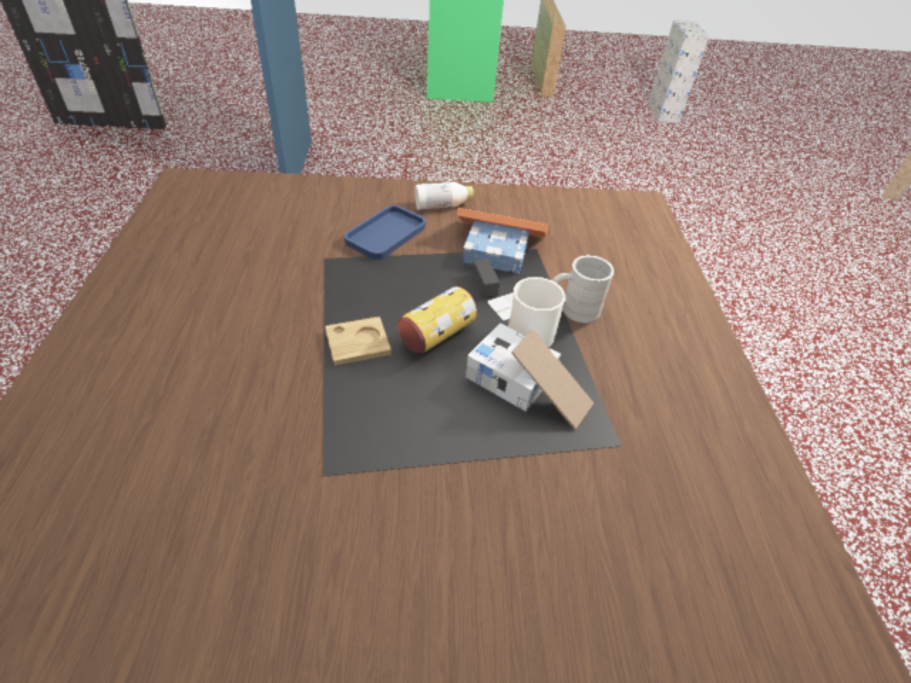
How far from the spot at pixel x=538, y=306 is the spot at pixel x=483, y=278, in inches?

5 inches

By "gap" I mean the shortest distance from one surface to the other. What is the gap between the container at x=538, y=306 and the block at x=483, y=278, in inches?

3 inches

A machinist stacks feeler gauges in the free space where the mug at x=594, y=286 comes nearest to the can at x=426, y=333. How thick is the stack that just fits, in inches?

5 inches

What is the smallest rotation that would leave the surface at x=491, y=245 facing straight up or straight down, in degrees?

2 deg

